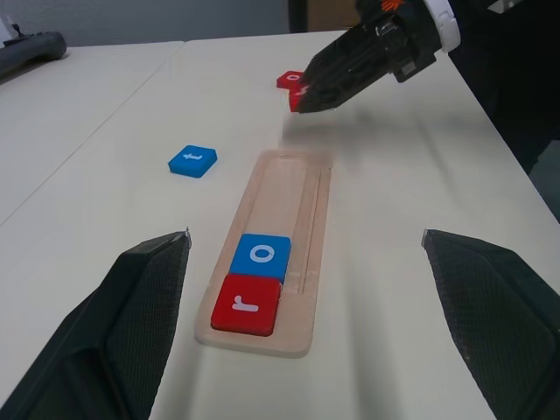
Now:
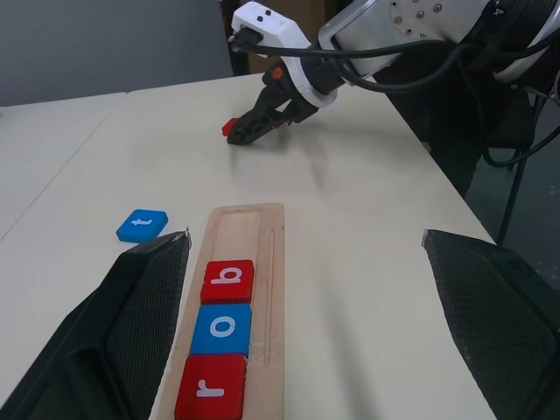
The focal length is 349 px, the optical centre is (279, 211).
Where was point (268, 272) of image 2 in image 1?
[310, 213]
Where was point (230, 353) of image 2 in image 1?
[267, 277]
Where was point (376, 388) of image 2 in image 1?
[406, 328]
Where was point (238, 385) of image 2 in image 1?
[272, 305]
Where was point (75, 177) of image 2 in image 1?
[133, 113]
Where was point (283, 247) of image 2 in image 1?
[327, 193]
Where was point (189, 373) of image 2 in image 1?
[227, 288]
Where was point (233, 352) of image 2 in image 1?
[270, 276]
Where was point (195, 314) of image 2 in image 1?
[236, 241]
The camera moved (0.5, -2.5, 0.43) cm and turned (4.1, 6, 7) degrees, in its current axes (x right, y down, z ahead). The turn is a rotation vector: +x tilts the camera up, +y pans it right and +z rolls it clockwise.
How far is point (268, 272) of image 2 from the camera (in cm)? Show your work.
Same point in image 1: (310, 213)
Lens distortion: small
Corrected for the turn = (310, 213) rotated by (-4.1, -6, -7) degrees = (275, 236)
Parallax in y = 236 − 272 = -36 px
Pixels from centre = 236 − 211 = 25 px
Depth = (focal length × move down − pixels from centre × move ahead) ÷ parallax = (349 × (-2.5) − 25 × 0.43) ÷ (-36) = (-872.5 − 10.75) ÷ (-36) = -883.25 ÷ (-36) = 24.5 cm
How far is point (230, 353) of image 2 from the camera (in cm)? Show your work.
Same point in image 1: (267, 277)
Lens distortion: small
Corrected for the turn = (267, 277) rotated by (-4.1, -6, -7) degrees = (240, 307)
Parallax in y = 307 − 353 = -46 px
Pixels from centre = 307 − 211 = 96 px
Depth = (focal length × move down − pixels from centre × move ahead) ÷ parallax = (349 × (-2.5) − 96 × 0.43) ÷ (-46) = (-872.5 − 41.28) ÷ (-46) = -913.78 ÷ (-46) = 19.9 cm
